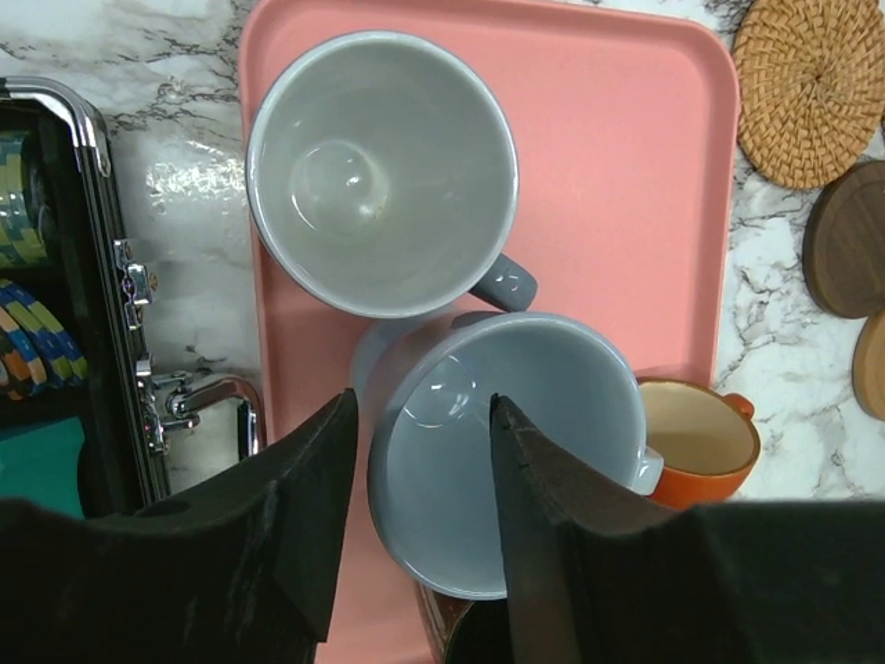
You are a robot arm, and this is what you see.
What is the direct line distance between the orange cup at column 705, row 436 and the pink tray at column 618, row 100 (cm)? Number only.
15.8

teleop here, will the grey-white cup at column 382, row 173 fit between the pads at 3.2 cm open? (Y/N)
N.

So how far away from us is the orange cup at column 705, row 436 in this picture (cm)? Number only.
24.7

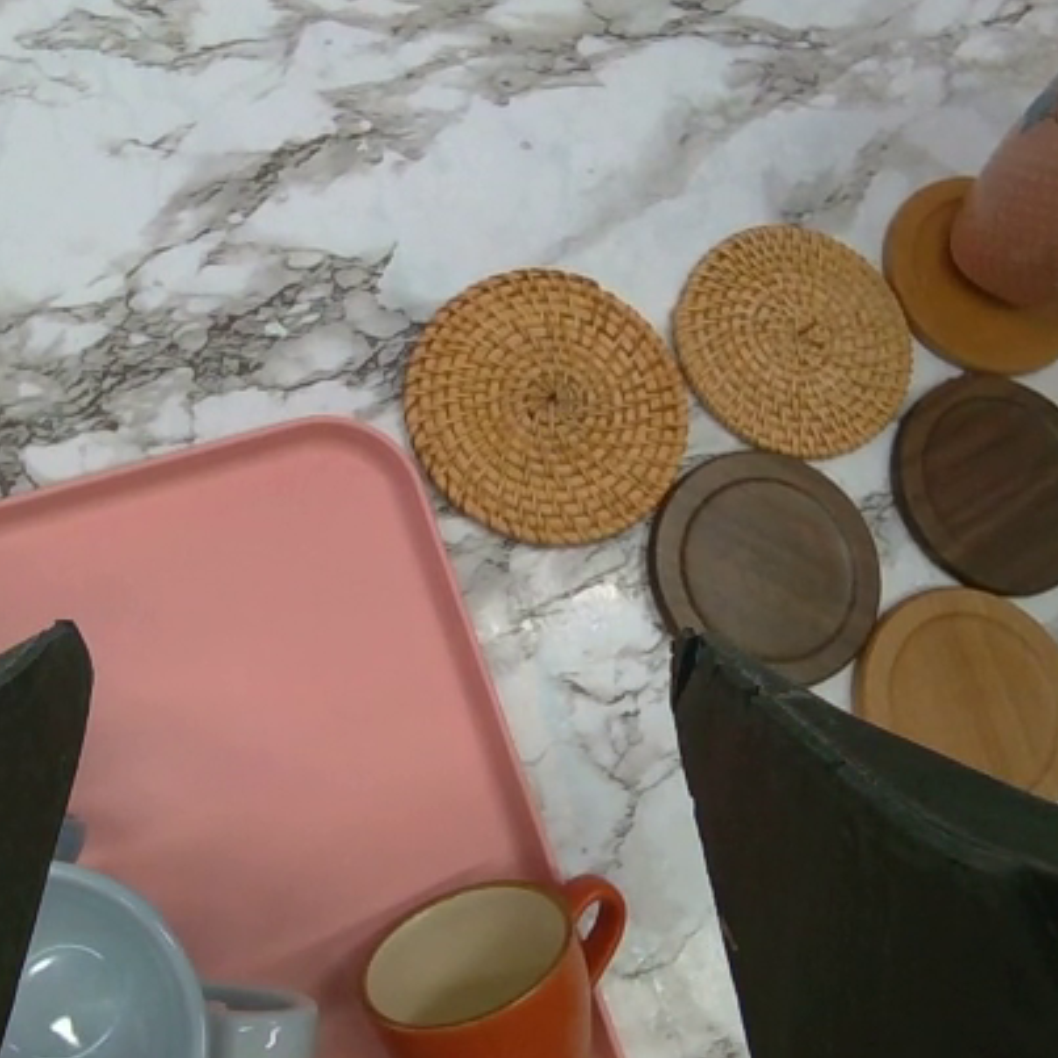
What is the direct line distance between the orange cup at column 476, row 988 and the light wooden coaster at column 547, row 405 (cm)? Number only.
19.9

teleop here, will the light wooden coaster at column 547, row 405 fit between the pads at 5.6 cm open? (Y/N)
N.

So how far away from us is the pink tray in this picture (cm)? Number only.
33.7

